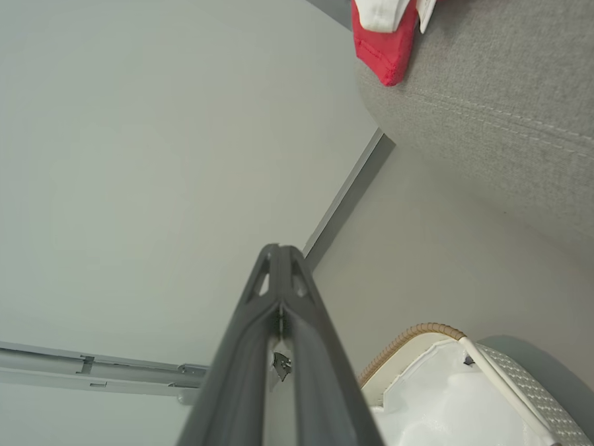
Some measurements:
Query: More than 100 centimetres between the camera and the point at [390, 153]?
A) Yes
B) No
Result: B)
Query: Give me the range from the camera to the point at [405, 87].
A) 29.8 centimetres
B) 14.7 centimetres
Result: A)
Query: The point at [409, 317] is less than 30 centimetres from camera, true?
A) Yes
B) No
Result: B)
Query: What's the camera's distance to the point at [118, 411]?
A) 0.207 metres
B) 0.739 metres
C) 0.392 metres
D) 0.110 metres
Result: B)
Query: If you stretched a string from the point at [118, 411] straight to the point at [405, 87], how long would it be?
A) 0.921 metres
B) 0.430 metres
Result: A)
